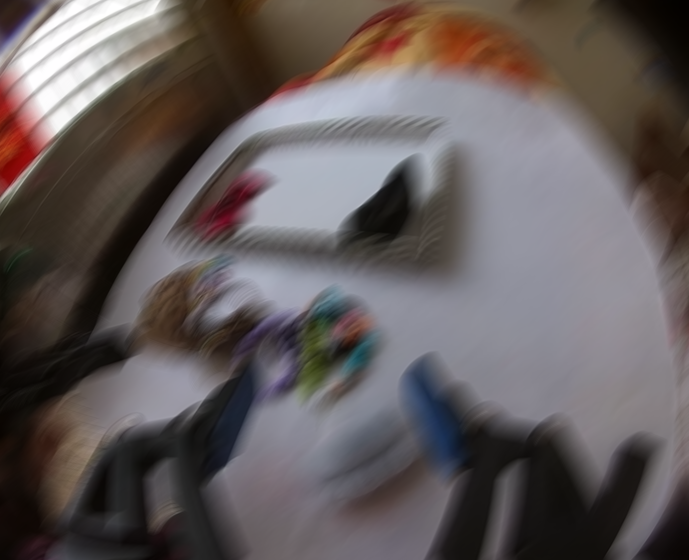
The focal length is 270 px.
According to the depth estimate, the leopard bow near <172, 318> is 19.2 cm from the camera.
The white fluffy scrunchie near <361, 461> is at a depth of 13.5 cm.
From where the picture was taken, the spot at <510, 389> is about 16.2 cm away.
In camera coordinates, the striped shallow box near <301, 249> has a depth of 25.4 cm.
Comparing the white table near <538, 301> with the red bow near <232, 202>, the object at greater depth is the red bow.
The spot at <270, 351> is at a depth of 22.9 cm.
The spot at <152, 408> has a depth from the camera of 22.9 cm.
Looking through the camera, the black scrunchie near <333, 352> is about 20.6 cm away.
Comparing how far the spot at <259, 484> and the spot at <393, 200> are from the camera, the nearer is the spot at <259, 484>.
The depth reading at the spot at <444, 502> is 13.5 cm.
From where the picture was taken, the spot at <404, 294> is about 22.4 cm away.
